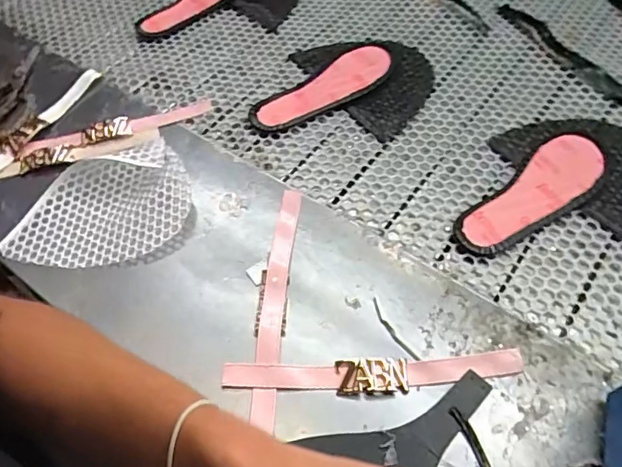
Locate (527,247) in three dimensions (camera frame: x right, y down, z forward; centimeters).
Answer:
(22.4, 1.5, 52.2)

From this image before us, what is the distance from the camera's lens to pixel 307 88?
64.1 centimetres

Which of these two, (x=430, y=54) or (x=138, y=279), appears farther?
(x=430, y=54)

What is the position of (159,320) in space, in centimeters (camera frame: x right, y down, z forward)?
(-14.5, 8.3, 46.4)

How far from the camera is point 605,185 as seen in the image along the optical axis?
55.8 cm

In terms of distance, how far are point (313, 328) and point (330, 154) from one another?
9.34 inches

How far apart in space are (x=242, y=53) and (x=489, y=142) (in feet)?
1.19

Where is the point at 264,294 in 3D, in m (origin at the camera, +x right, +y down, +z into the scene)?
(-0.045, 0.058, 0.465)

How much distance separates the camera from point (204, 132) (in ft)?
2.05

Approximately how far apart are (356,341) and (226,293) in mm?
131

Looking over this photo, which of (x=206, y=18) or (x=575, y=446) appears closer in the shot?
(x=575, y=446)

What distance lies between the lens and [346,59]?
682 mm

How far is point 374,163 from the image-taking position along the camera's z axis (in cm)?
59.1

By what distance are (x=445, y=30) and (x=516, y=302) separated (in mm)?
433

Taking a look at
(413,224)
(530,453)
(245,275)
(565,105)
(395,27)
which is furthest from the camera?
(395,27)

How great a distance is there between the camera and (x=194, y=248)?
0.50 meters

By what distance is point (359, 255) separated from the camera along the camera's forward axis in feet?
1.59

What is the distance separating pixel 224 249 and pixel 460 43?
46.5 cm

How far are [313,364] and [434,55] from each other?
483 millimetres

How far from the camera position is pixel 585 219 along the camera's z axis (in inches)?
21.24

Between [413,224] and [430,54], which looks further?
[430,54]

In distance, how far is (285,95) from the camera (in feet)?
2.08

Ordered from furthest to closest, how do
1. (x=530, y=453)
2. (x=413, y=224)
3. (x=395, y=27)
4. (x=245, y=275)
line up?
(x=395, y=27) → (x=413, y=224) → (x=245, y=275) → (x=530, y=453)
